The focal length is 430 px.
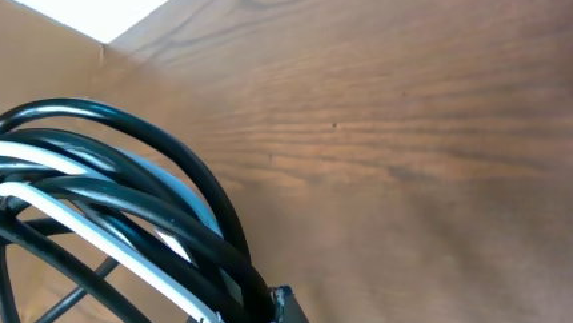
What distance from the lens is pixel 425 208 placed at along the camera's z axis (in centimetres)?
30.5

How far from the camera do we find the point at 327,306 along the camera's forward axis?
334 millimetres

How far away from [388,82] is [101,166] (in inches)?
11.64

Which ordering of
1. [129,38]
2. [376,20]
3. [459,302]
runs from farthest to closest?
[129,38] → [376,20] → [459,302]

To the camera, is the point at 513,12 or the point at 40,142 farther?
the point at 513,12

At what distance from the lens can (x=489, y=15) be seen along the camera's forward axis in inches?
12.51

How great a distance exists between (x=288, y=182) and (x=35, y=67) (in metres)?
0.69

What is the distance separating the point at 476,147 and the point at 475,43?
0.08m

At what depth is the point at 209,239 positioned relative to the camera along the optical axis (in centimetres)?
9.2

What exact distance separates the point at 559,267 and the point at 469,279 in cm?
4.6

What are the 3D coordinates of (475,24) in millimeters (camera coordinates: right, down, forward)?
(129, -95, 322)

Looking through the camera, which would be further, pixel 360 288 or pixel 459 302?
pixel 360 288

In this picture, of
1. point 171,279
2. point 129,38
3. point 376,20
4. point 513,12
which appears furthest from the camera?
point 129,38

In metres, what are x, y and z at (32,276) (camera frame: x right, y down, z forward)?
(-0.508, 0.231, 0.797)

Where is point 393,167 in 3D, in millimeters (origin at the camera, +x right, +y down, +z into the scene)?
(77, 5, 332)

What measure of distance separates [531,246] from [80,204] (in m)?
0.25

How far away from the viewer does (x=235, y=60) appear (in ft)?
1.74

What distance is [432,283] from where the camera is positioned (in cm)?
28.6

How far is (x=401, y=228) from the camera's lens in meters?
0.31

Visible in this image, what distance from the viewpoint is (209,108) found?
0.54 meters

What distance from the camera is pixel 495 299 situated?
26.0 centimetres
